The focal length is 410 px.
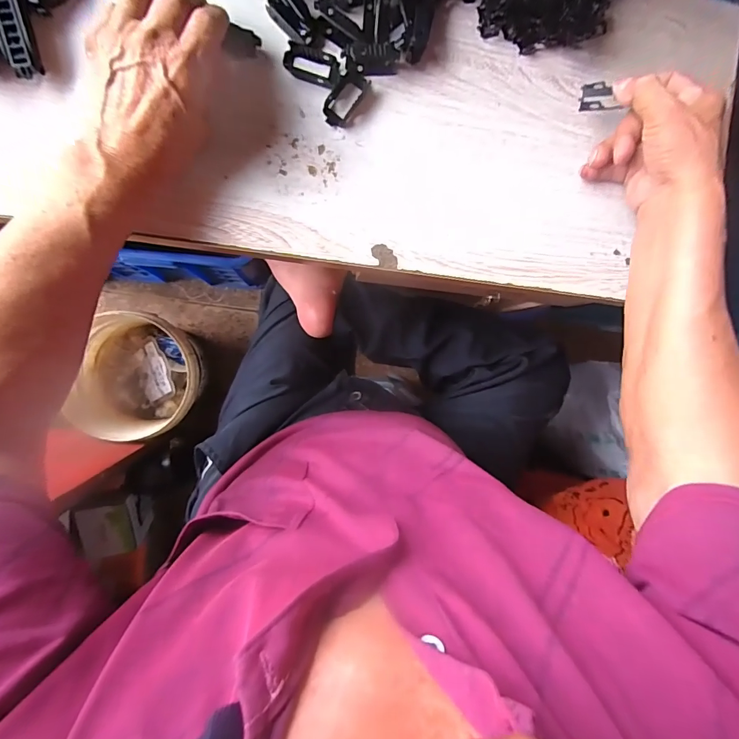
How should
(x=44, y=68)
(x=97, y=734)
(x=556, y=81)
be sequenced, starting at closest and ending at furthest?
(x=97, y=734) → (x=44, y=68) → (x=556, y=81)

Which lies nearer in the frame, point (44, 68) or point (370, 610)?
point (370, 610)

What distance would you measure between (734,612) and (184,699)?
265 millimetres

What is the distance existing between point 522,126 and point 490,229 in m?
0.104

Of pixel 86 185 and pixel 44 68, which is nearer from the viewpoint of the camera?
pixel 86 185

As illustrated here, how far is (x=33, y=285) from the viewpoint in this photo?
0.263m

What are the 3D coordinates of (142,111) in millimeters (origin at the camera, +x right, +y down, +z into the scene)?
(-157, -179, 281)

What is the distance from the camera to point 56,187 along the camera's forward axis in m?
0.274

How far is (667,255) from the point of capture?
32.9cm

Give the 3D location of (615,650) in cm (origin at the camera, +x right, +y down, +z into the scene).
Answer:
(12.2, 13.9, 20.1)

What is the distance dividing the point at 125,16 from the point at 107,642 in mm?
377

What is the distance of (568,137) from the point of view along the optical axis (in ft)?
1.293

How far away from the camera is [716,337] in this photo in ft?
0.997

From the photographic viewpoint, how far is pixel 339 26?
1.125 feet

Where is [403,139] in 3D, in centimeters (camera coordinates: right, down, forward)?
(3.0, -20.7, 36.4)

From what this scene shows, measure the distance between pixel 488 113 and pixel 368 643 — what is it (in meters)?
0.429

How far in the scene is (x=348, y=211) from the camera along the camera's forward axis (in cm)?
36.5

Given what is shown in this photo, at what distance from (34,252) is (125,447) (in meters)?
0.645

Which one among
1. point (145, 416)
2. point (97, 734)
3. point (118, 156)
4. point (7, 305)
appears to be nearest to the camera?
point (97, 734)

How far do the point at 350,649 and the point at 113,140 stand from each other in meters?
0.351

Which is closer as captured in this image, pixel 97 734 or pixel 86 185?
pixel 97 734

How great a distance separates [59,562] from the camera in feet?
0.761

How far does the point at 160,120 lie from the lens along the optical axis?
11.23 inches
